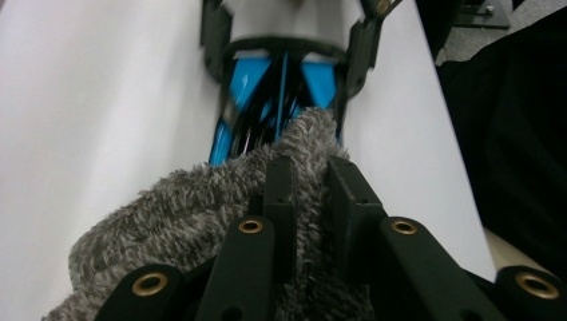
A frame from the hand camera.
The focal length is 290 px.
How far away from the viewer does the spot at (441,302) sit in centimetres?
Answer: about 4.5 centimeters
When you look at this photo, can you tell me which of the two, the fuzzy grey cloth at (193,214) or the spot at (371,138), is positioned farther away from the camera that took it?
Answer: the spot at (371,138)
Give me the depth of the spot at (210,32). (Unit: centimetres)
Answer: about 14.7 centimeters
